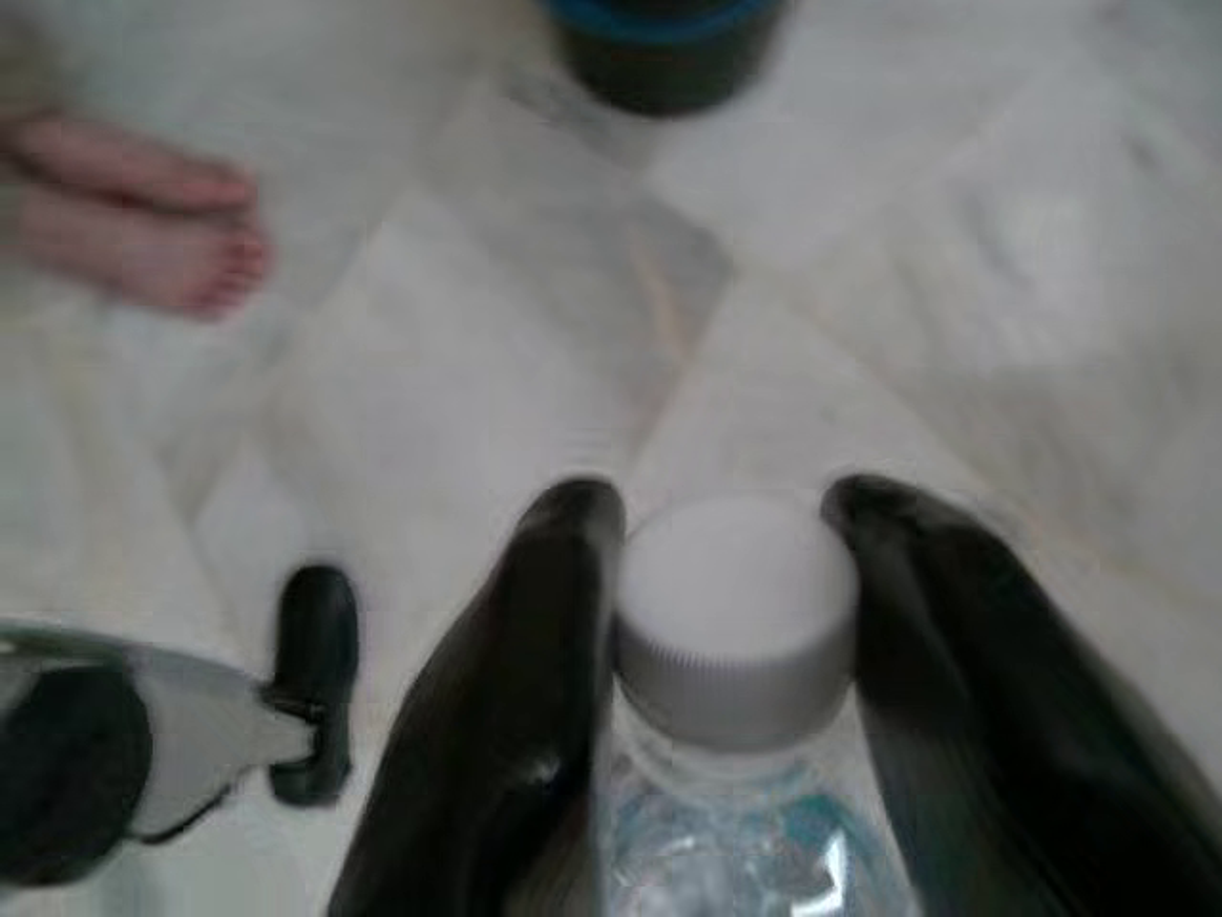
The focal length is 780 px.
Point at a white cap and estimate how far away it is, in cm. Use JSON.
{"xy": [736, 583], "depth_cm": 8.3}
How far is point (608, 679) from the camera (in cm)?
6.7
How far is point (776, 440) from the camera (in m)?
0.68
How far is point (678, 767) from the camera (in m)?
0.09
